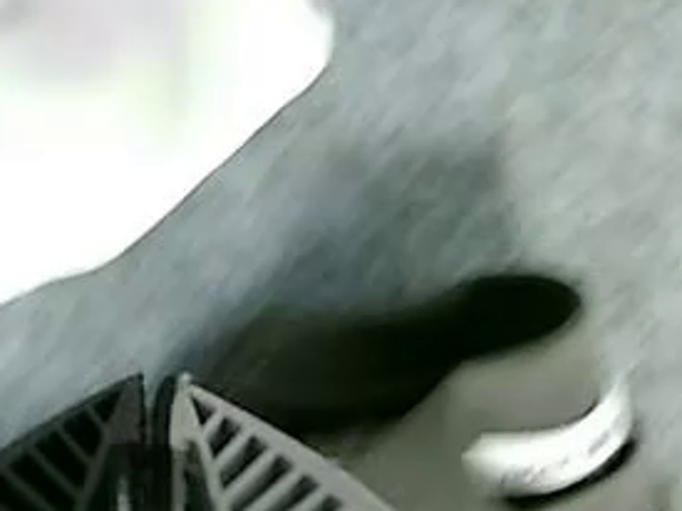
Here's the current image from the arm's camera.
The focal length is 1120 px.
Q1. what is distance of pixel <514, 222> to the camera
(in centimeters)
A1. 24.0 centimeters

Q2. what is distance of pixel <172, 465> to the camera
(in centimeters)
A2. 12.0 centimeters

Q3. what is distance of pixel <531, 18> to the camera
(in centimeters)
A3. 24.2 centimeters

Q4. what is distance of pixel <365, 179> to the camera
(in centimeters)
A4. 22.2 centimeters

